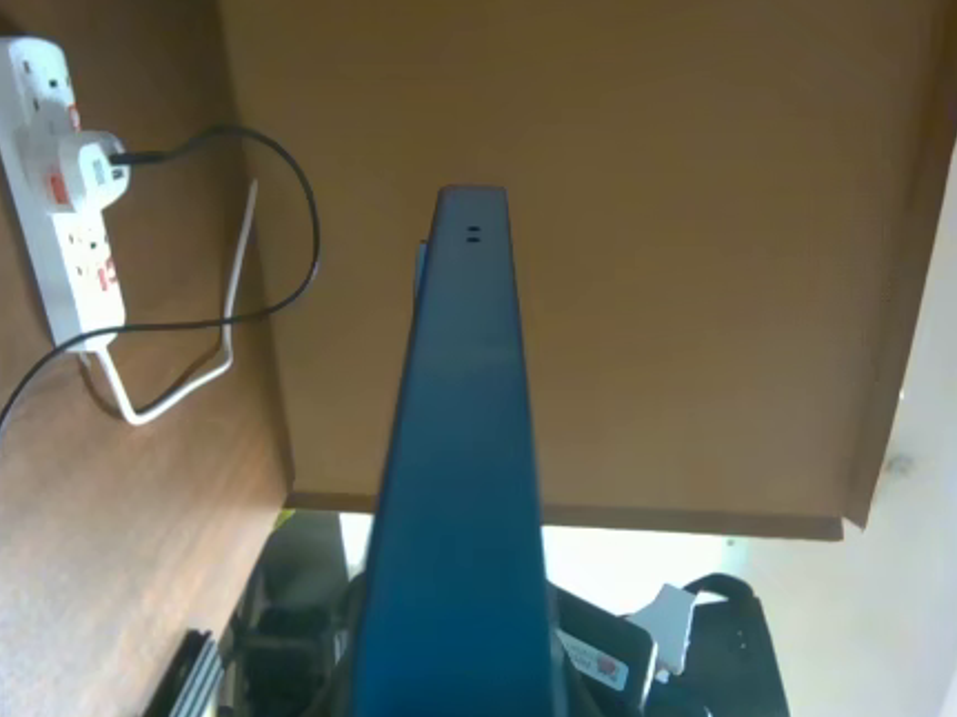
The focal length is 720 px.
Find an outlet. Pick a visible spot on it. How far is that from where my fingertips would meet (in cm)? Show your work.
Where the fingertips would meet: pixel (466, 615), depth ≈ 9.5 cm
Outlet: pixel (25, 83), depth ≈ 44.1 cm
Forward = object depth - fingertip depth = 44.1 - 9.5 = 34.6 cm
Right of the fingertips ≈ -27.6 cm
Down from the fingertips ≈ -20.5 cm
Total distance = sqrt(forward^2 + right^2 + down^2) = sqrt(34.6^2 + (-27.6)^2 + (-20.5)^2) = 48.8 cm
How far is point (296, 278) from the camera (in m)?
0.920
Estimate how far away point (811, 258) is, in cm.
85.2
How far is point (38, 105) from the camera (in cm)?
45.4
